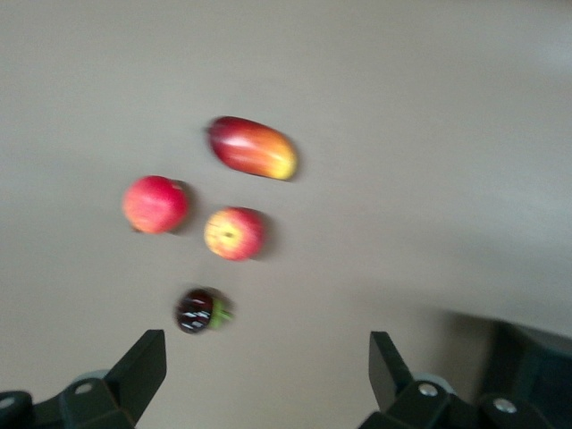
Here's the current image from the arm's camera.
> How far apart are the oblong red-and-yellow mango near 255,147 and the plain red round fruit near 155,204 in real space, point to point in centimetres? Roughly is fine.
Looks like 15 centimeters.
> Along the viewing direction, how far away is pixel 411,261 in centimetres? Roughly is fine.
45 centimeters or so.
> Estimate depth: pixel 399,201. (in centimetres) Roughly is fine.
It's about 45 centimeters away.
